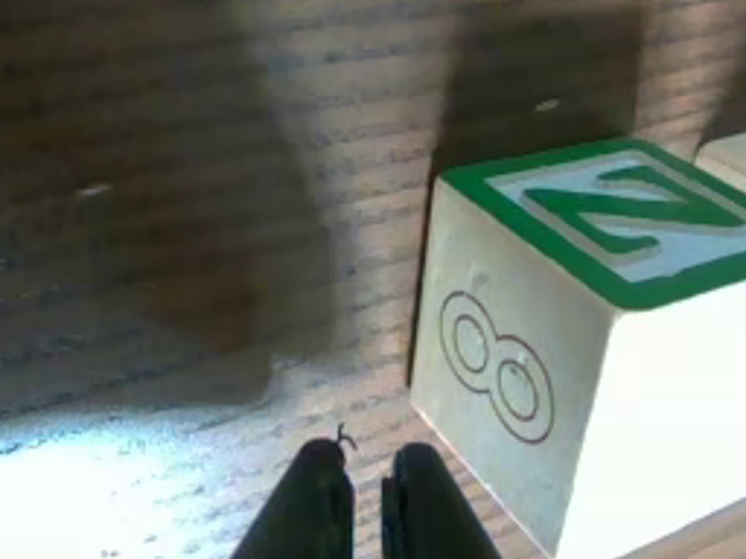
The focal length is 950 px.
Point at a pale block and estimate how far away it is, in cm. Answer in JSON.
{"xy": [625, 286], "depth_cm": 8.3}
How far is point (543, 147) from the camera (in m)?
0.109
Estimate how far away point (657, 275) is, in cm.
8.5
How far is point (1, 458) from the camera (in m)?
0.089
